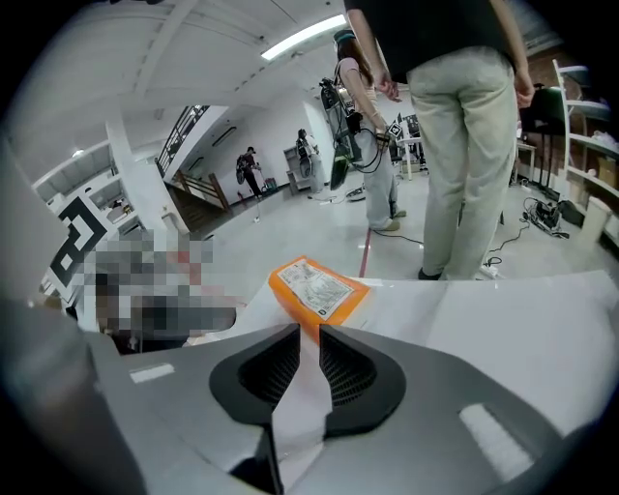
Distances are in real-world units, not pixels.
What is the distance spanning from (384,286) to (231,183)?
5988 mm

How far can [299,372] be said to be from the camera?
16.6cm

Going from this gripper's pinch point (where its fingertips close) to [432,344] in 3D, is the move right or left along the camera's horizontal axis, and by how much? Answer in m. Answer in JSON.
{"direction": "right", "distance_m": 0.167}

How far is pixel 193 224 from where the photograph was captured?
3.311 metres

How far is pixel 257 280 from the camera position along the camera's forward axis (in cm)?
112.5

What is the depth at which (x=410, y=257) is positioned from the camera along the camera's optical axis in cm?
82.4

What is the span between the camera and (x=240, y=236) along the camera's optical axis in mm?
2342

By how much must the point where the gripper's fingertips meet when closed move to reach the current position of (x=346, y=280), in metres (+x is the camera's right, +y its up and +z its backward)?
(0.059, 0.012, -0.093)

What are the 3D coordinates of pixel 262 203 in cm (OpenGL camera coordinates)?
(-104.2, 106.9, -307.5)

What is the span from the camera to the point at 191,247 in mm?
1837

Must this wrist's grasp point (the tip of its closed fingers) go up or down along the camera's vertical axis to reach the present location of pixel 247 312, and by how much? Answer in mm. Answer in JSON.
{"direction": "down", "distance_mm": 79}

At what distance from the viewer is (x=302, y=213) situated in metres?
2.276

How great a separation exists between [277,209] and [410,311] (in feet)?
10.559

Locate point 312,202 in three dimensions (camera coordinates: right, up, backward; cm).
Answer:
(6.2, 90.9, -262.4)

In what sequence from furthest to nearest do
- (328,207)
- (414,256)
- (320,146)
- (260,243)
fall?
(320,146) → (328,207) → (260,243) → (414,256)

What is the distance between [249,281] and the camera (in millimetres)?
1153

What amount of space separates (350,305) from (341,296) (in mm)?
18

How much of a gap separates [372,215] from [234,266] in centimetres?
144.2

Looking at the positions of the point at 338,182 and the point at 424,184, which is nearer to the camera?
the point at 338,182

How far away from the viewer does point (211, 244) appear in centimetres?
197.7

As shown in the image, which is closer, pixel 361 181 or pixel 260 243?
pixel 260 243

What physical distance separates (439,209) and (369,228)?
83.0 cm

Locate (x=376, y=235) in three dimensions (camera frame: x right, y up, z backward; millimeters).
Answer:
(553, 134, -1139)

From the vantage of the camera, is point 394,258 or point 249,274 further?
point 249,274

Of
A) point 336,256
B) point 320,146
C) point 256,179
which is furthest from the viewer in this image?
point 256,179

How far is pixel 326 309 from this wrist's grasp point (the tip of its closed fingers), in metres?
0.061

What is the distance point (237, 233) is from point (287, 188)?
2.145 meters
